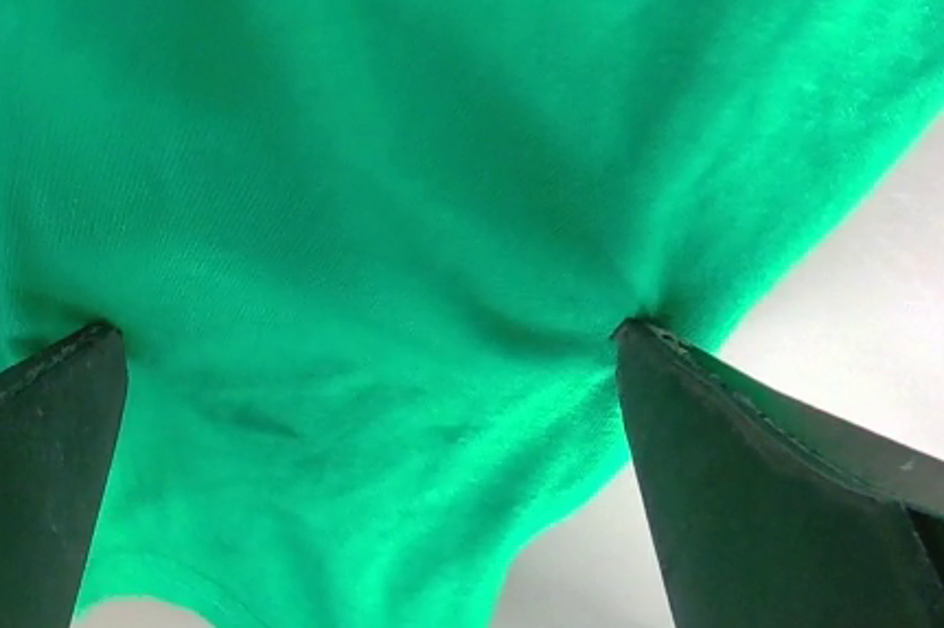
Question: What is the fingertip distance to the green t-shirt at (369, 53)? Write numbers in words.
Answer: Six centimetres

